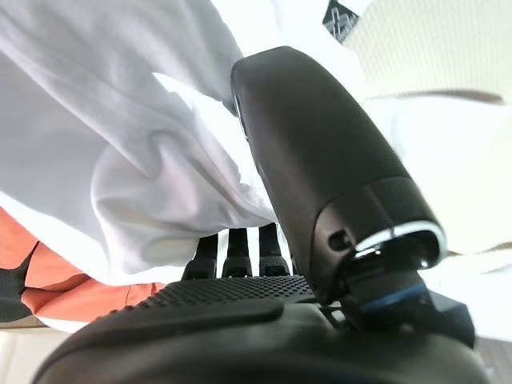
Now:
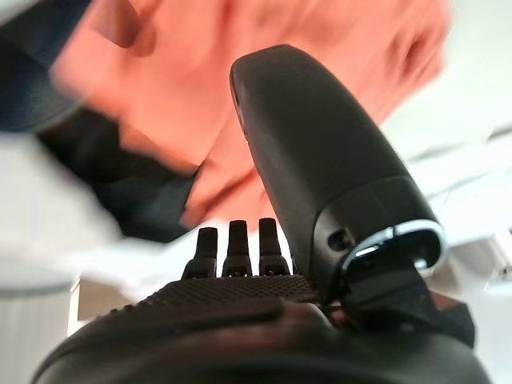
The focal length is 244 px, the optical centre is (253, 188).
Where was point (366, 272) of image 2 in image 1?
on the gripper
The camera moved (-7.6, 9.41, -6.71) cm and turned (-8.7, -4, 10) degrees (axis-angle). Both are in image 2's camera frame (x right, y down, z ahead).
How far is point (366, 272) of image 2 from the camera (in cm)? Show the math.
Match in image 1: it moves with the camera, so can't triangulate
Estimated depth ~ 5.0 cm
